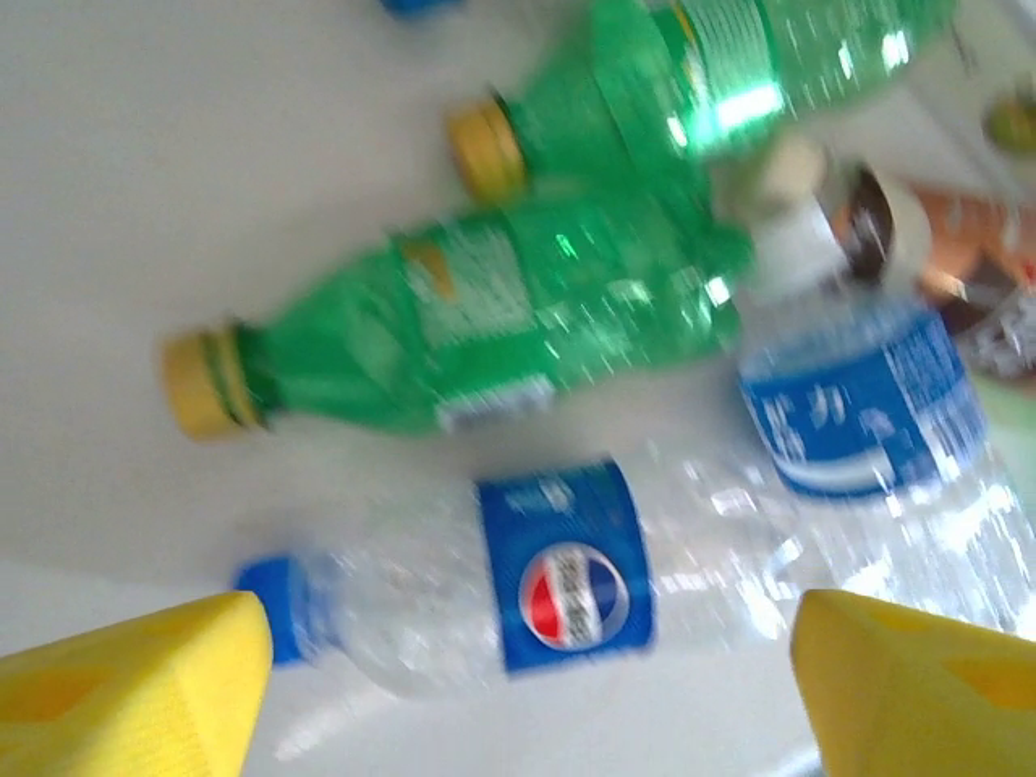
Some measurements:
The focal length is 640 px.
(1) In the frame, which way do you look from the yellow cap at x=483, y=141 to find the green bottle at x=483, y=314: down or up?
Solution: Down.
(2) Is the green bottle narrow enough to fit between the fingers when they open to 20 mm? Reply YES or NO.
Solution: NO.
